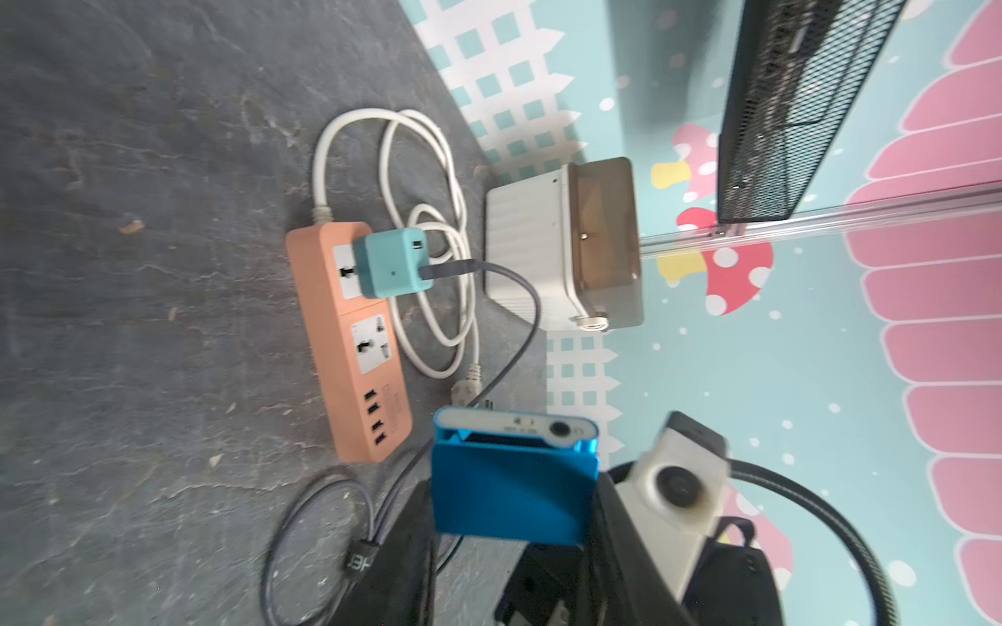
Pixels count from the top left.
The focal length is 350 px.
> how far is the teal charger at <391, 253> from the orange power strip at <349, 329> in real life
A rough figure will do.
6 cm.
> How long is the orange power strip at <349, 329>, as best you can tell? A rough figure will do.
15 cm.
> How wide is the teal charger at <391, 253>, for grasping purposes? A rough figure will do.
5 cm.
